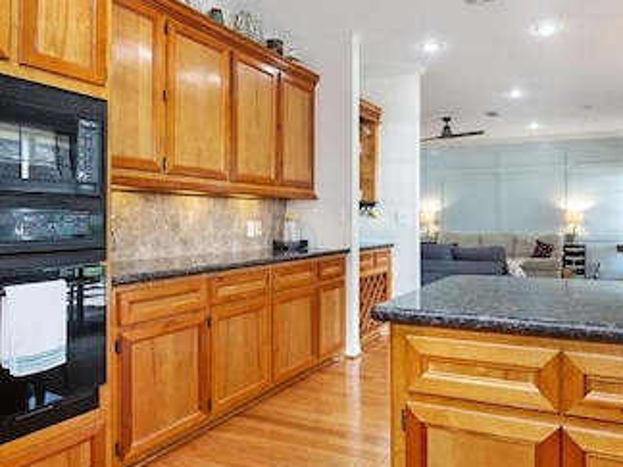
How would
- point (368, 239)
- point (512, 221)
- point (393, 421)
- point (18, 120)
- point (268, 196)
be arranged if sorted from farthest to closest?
point (512, 221) > point (368, 239) > point (268, 196) > point (18, 120) > point (393, 421)

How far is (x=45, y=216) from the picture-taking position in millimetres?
1992

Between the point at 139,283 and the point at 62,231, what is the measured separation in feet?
1.58

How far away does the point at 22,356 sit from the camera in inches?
76.0

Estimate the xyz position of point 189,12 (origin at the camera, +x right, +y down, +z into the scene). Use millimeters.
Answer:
(-642, -1226, 2950)

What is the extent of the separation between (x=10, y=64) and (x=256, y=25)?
7.02 ft

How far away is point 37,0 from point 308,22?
217cm

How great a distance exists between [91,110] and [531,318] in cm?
178

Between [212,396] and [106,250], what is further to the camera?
[212,396]

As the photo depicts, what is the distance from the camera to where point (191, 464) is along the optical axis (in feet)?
8.44

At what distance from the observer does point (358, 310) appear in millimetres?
4242

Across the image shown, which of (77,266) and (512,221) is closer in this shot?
(77,266)

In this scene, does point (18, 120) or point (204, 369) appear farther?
point (204, 369)

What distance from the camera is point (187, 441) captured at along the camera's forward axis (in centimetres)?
281

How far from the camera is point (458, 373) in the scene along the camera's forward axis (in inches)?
50.5

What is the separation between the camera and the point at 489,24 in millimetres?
3596

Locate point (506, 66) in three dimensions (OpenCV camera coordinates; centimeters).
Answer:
(190, -162, 466)

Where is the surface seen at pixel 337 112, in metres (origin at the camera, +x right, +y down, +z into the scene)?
(0.24, -0.97, 4.09)

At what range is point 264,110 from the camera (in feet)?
11.9

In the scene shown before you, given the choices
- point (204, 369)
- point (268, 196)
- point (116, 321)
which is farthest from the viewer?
point (268, 196)

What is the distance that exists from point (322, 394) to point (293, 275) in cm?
78

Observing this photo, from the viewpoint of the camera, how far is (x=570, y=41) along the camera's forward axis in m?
3.88

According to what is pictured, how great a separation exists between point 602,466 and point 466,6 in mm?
3044
